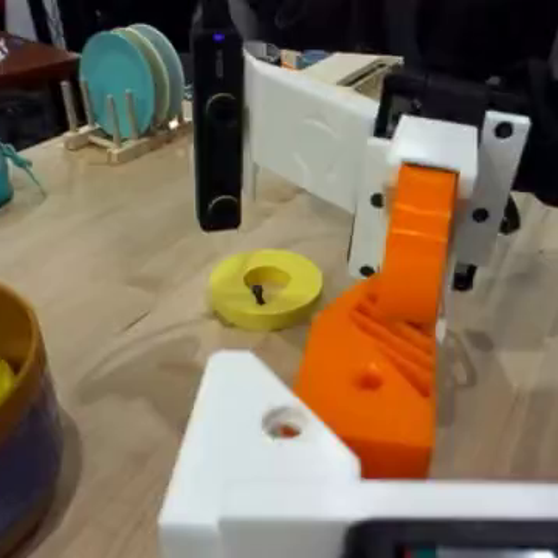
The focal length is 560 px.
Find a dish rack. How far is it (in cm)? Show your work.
Position in the image: (124, 144)
Edges: (112, 163), (130, 91)
Size in pixels = sqrt((130 - 112)^2 + (163 - 91)^2) = 74 px
Real size ≈ 8.2 cm
Depth = focal length * real size / size in pixels = 560 * 8.2 / 74 = 62.1 cm
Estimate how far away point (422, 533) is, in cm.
10.0
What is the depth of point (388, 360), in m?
0.167
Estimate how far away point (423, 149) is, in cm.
19.9
